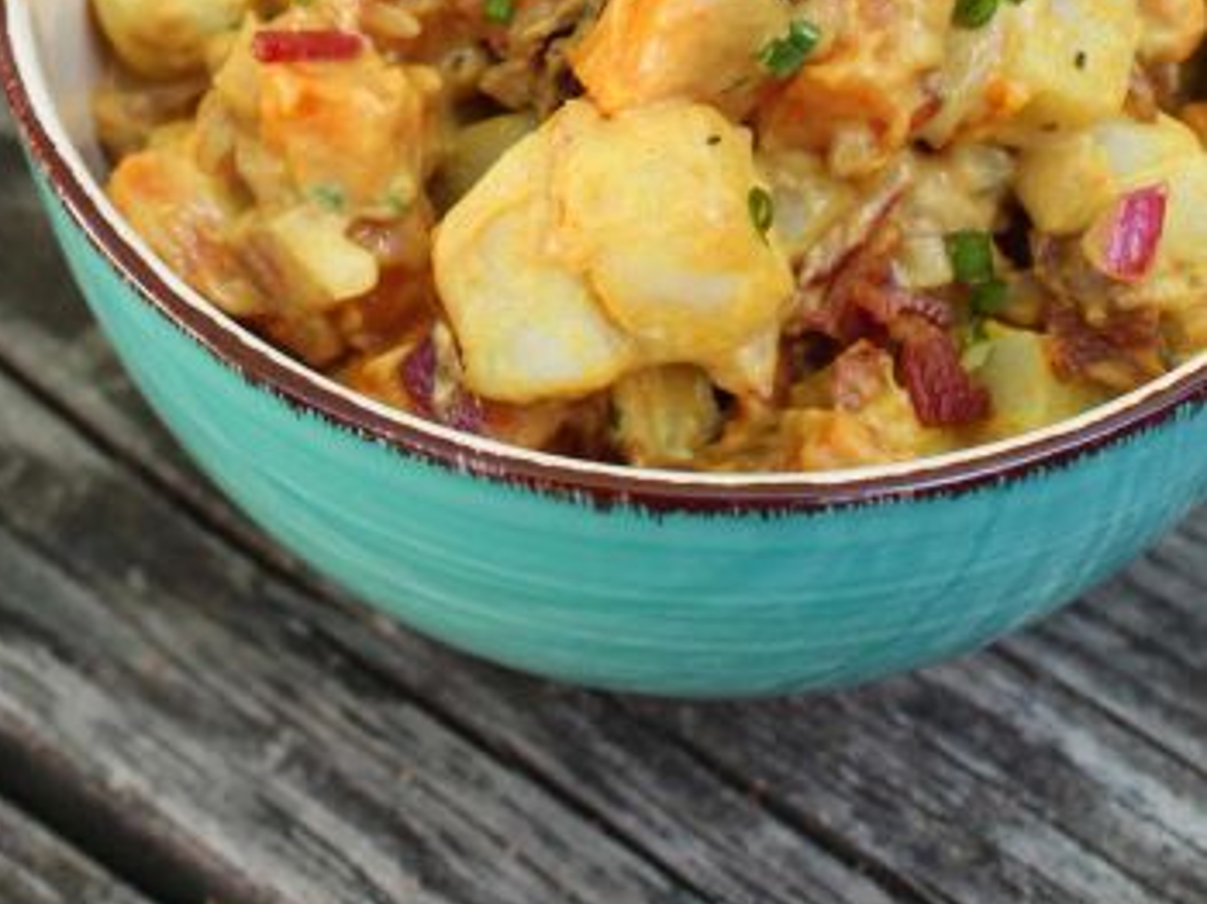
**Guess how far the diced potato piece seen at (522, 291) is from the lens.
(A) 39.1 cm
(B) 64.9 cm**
(A) 39.1 cm

